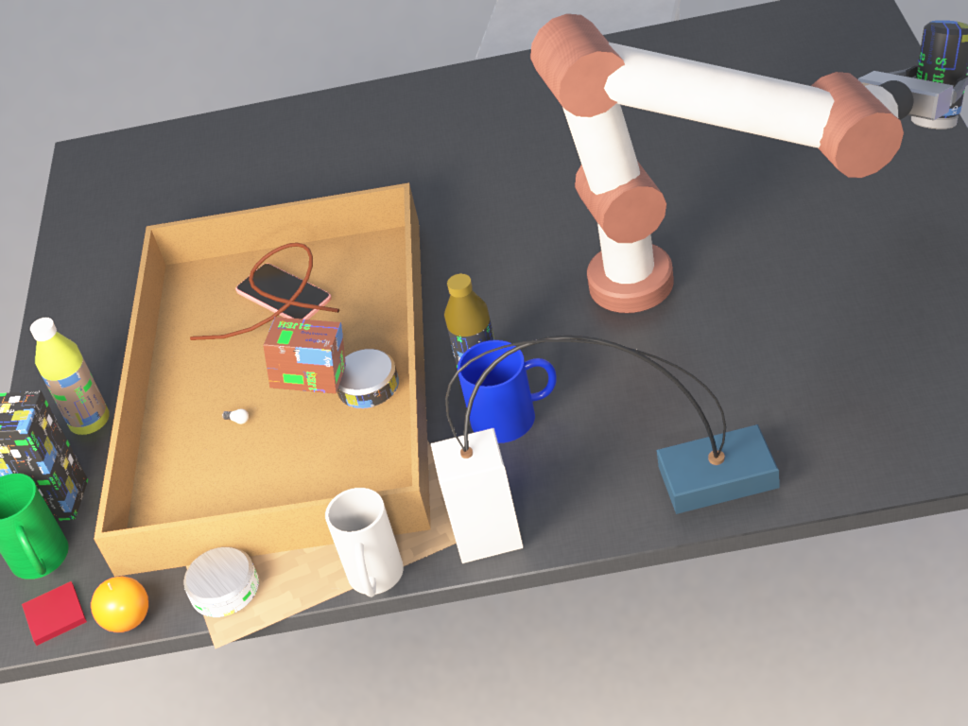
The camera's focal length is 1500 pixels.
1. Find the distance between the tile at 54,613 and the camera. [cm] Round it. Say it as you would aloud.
One hundred eighty-three centimetres
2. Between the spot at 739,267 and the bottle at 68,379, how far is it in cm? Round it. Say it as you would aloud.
Ninety-two centimetres
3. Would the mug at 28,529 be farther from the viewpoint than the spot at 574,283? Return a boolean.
False
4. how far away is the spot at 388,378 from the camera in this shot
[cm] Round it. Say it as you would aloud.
One hundred ninety-nine centimetres
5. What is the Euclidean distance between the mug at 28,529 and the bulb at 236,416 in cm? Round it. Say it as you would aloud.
Thirty-one centimetres
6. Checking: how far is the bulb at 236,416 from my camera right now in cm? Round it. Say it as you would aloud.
Two hundred one centimetres
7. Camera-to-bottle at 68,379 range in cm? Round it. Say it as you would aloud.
One hundred ninety-nine centimetres
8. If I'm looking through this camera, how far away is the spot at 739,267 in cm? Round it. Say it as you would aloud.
Two hundred eight centimetres
